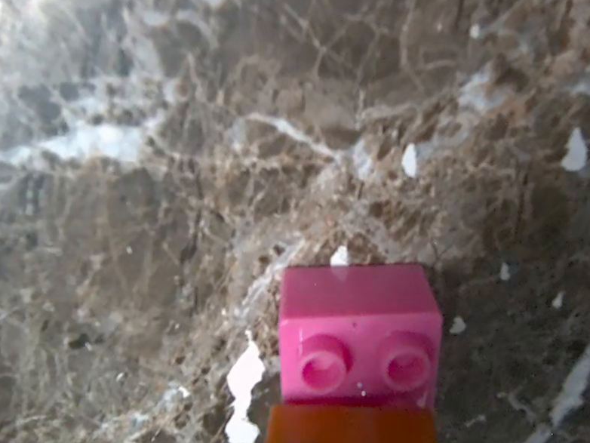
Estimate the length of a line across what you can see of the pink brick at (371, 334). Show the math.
True size ≈ 2.9 cm
Opposite edges: (279, 330), (440, 337)
Size in pixels = sqrt((440 - 279)^2 + (337 - 330)^2) = 161 px
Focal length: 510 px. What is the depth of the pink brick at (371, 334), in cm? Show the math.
Depth = focal length * true size / size in pixels = 510 * 2.9 / 161 = 9.2 cm
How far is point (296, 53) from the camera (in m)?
0.096
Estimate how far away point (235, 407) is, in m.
0.128
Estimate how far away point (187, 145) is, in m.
0.101
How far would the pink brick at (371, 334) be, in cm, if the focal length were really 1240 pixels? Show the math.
Depth = focal length * true size / size in pixels = 1240 * 2.9 / 161 = 22.3 cm
